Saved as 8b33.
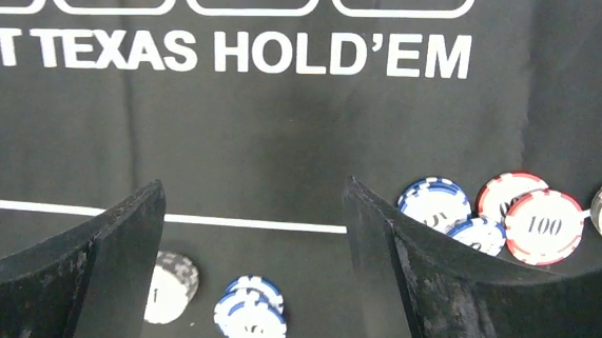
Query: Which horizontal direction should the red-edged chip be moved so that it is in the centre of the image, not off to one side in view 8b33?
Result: left
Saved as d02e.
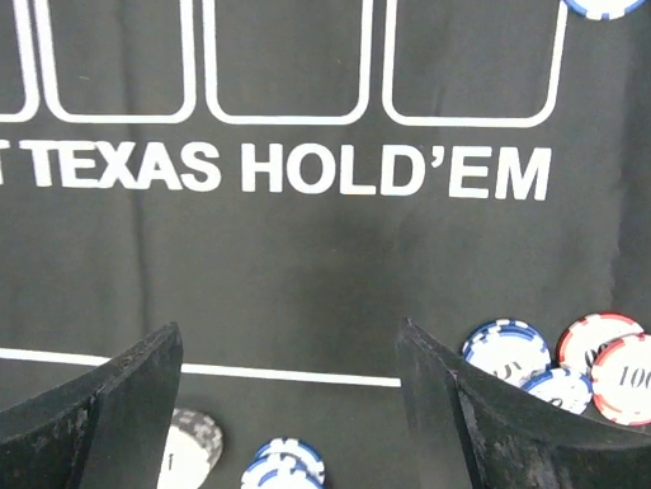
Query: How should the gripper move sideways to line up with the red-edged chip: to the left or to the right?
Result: right
